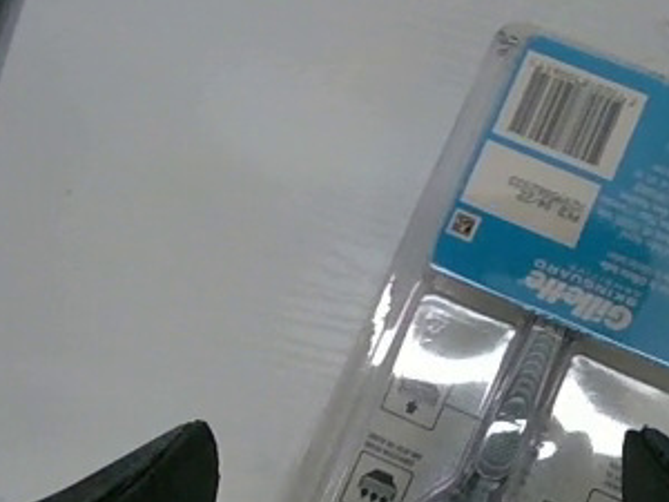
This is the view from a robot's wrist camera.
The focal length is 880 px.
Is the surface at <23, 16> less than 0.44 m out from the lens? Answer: yes
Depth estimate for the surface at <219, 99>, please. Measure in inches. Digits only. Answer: 11
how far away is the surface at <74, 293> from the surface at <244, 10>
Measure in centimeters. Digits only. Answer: 10
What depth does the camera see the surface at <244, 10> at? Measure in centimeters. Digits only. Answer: 28
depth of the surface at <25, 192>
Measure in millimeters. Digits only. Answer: 280
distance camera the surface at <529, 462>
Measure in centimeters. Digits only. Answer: 23
